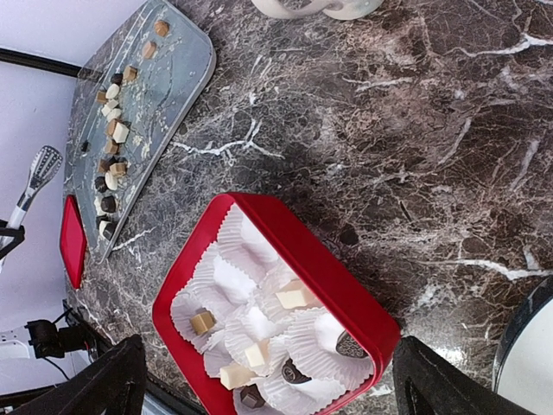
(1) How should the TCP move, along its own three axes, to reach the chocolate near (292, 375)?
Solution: Using the gripper's own axes, the move from the fingertips to the chocolate near (292, 375) is 2.1 cm right, 14.5 cm down and 8.3 cm forward.
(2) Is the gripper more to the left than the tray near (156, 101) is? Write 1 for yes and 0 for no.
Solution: 0
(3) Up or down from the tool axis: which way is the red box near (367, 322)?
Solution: In the end effector's frame, the vertical direction toward the red box near (367, 322) is down.
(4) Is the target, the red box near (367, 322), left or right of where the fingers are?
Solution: Hmm, right.
